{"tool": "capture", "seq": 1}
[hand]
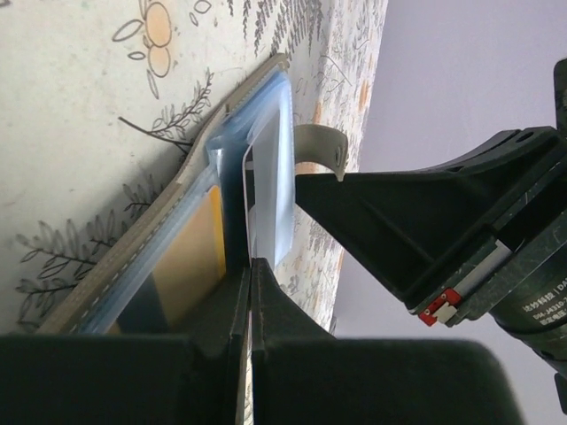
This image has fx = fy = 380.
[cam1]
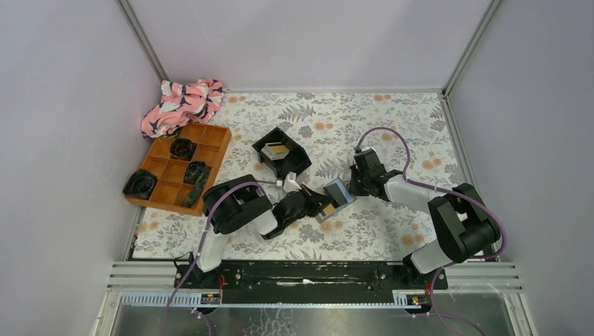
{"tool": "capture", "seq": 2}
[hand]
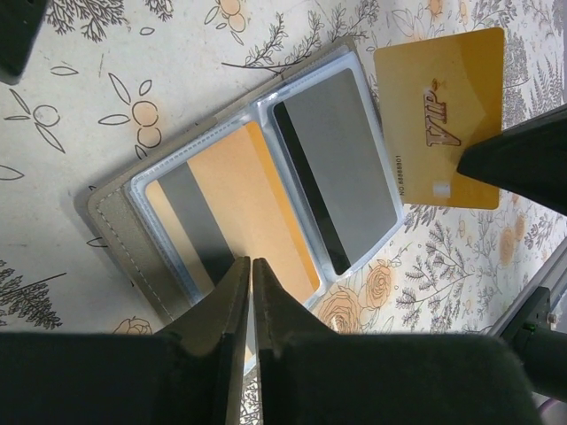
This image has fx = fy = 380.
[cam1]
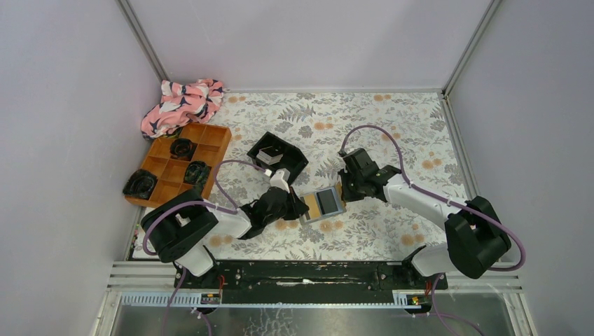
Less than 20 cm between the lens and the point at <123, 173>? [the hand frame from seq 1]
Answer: Yep.
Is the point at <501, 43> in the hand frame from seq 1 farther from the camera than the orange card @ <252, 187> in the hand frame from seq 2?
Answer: Yep.
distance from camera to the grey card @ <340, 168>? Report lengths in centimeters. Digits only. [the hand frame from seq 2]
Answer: 18.4
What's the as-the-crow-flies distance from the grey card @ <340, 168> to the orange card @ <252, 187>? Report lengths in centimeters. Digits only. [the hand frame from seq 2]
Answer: 5.3
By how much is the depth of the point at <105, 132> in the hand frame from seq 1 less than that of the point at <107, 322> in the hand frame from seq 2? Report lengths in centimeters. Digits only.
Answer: 4.6
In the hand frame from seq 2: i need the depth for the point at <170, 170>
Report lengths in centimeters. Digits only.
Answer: 12.8
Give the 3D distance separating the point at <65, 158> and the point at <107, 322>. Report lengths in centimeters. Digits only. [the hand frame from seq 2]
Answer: 5.5
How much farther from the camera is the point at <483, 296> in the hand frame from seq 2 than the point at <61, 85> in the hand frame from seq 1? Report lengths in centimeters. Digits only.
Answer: 28.4
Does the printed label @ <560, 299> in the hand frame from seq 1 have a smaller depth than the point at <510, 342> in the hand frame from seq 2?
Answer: Yep.
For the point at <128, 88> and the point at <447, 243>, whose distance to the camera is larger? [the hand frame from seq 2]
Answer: point at <447, 243>
